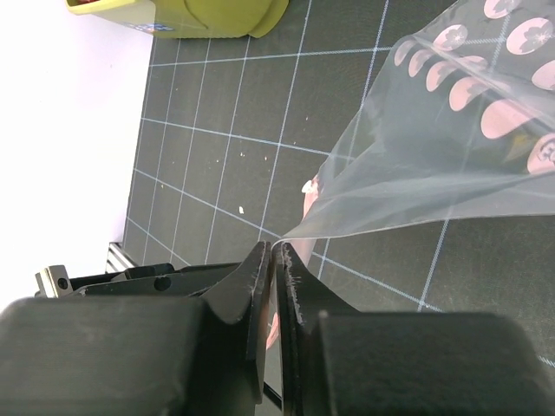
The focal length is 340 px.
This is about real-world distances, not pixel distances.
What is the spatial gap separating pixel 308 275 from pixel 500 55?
0.857 ft

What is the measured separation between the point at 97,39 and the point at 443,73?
0.659 metres

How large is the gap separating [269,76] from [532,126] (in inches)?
11.65

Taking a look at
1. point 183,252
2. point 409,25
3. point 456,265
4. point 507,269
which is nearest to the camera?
point 507,269

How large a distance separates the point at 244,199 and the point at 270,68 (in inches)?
6.84

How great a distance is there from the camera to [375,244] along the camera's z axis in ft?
1.056

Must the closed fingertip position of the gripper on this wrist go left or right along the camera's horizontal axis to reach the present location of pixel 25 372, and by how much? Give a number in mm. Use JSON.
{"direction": "left", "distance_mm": 20}

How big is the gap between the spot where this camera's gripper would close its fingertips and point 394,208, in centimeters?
19.5

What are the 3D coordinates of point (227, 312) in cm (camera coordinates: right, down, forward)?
(-1.1, 2.2, 7.0)

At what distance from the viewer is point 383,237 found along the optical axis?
0.316 metres

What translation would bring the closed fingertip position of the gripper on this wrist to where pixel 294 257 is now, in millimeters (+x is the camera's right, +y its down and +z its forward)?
(8, 0, -29)

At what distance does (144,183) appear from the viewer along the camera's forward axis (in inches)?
27.08

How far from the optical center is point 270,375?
41.4cm

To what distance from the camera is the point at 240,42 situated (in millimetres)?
480

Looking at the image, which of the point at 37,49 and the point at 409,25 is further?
the point at 37,49

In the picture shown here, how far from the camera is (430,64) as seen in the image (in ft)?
0.961

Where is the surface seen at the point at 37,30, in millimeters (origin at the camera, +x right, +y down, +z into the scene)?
(-431, -316, 600)

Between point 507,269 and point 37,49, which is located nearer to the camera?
point 507,269

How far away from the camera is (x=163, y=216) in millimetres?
622

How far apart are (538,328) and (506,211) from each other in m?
0.083

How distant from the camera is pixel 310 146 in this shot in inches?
15.05

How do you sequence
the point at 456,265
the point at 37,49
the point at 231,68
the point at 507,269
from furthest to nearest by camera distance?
the point at 37,49 > the point at 231,68 > the point at 456,265 > the point at 507,269

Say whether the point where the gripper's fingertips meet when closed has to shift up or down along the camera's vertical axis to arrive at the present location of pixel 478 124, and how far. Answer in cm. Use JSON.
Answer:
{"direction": "up", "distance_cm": 8.4}

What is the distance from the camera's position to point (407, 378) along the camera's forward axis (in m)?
0.030

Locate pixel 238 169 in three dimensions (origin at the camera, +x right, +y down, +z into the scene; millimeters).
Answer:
(-55, -53, 471)

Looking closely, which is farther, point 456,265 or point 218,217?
point 218,217

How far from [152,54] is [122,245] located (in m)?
0.416
